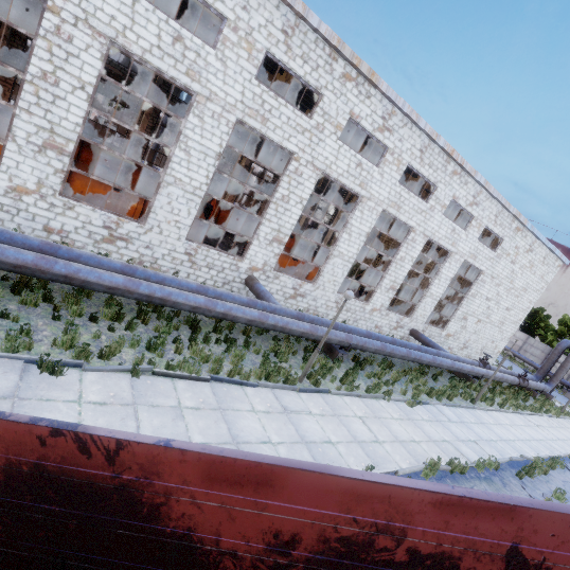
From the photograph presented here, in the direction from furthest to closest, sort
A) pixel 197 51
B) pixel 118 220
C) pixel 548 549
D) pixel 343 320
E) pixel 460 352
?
pixel 460 352, pixel 343 320, pixel 118 220, pixel 197 51, pixel 548 549

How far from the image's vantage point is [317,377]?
1175 cm

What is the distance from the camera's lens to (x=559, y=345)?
2923 cm

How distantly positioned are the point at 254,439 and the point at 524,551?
254 inches

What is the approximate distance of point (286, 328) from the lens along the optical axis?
12256mm

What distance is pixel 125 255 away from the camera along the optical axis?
1290cm

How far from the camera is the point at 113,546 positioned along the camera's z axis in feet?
7.08

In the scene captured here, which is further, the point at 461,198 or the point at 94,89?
the point at 461,198

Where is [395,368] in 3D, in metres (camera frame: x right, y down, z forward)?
(5.71, 4.28, 17.75)

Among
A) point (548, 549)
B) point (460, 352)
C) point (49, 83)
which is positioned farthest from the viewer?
point (460, 352)

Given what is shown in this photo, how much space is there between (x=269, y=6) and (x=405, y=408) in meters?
15.5

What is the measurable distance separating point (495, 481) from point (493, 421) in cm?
685

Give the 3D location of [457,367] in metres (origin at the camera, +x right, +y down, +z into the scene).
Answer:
(9.76, 4.64, 19.57)

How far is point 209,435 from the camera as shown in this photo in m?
7.15

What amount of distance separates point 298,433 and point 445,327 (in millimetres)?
20892

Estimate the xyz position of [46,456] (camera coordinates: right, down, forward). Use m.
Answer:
(-1.46, 1.04, 2.05)

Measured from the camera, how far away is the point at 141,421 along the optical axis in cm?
660

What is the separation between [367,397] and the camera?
12592 millimetres

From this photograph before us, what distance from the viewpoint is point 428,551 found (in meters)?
1.99

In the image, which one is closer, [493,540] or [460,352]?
[493,540]

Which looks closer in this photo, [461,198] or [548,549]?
[548,549]

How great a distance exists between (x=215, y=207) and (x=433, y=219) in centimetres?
1657

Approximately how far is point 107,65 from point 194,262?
63.3 ft
